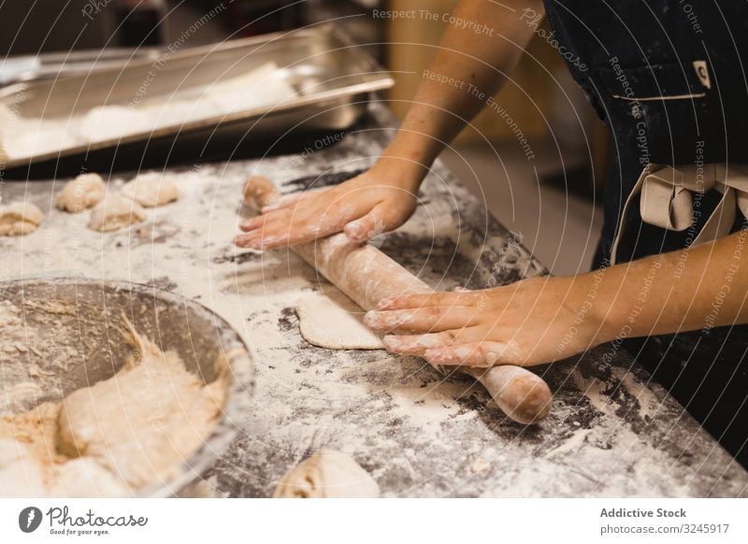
Between the dough ball near (327, 479) and the wooden rolling pin near (395, 279), which is nearer the lens?
1. the wooden rolling pin 2. the dough ball
2.
Depth ordering question: the spot at pixel (631, 377) in front of the spot at pixel (515, 7) relative to the camera?
1. No 2. Yes
2.
how far between the dough ball near (327, 479) and the wooden rolling pin near (395, 279)
1. 12 centimeters 2. 39 centimeters 3. 7 centimeters 4. 22 centimeters
4.
So how far away from us is the spot at pixel (177, 229) in this picture?
1. 191 centimeters 2. 628 centimeters 3. 346 centimeters 4. 105 centimeters
4.
Depth to the spot at pixel (314, 405), please.
1. 80 centimeters 2. 47 centimeters 3. 17 centimeters 4. 28 centimeters
1.
Distance from the spot at pixel (515, 7) to the spot at pixel (314, 405)?
1. 27 centimeters 2. 46 centimeters
2.
